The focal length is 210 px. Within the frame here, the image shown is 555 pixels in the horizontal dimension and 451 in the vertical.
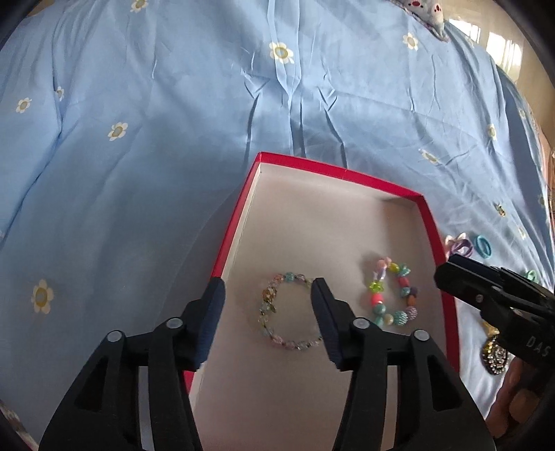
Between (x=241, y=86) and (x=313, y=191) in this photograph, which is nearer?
(x=313, y=191)

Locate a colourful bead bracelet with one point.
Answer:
(394, 295)

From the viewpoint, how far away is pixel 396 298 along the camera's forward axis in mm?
158

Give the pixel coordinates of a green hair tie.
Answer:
[531, 276]

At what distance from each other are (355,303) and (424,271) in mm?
94

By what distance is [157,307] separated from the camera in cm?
14.7

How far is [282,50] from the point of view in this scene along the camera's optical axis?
26.6 centimetres

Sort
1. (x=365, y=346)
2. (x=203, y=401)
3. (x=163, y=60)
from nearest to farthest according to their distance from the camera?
(x=365, y=346), (x=203, y=401), (x=163, y=60)

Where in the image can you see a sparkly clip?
(496, 356)

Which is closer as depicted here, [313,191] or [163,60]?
[313,191]

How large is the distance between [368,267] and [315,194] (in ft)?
0.304

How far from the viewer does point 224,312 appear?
0.472ft

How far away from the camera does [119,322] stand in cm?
13.9

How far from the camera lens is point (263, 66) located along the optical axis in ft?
0.910

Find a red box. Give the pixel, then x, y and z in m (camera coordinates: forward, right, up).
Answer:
(333, 170), at (0.219, 0.071, 0.063)

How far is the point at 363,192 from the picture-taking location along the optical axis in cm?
22.6

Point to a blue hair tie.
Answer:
[482, 246]

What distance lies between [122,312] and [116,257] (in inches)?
2.34

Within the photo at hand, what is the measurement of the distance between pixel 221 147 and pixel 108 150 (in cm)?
20.6

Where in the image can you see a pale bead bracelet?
(274, 314)

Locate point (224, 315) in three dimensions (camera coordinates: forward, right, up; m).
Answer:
(0.142, -0.031, -0.062)

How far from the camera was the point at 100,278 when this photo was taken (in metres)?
0.163

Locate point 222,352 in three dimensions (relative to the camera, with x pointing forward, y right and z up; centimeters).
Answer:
(12.7, -3.1, -8.5)
